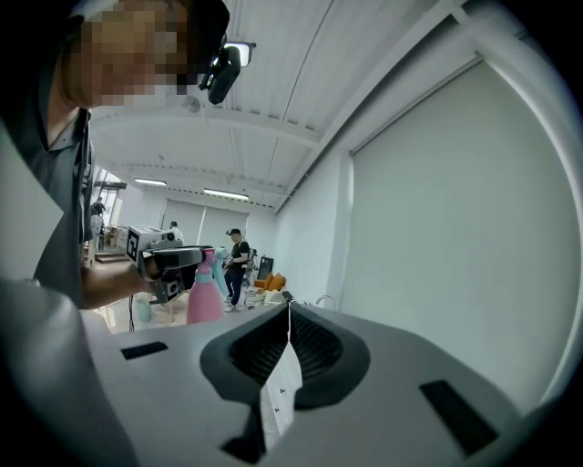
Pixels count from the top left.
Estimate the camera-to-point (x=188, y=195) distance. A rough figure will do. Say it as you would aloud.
thirteen feet
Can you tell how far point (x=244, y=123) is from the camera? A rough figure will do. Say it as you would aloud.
four feet
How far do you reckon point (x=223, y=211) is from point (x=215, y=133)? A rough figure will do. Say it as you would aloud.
nine feet
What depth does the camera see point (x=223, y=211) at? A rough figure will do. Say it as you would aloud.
thirteen feet
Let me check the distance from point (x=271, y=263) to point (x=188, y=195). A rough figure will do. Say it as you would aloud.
twelve feet
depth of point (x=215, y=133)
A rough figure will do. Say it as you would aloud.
five feet
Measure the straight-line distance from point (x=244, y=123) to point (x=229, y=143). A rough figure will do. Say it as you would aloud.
three feet
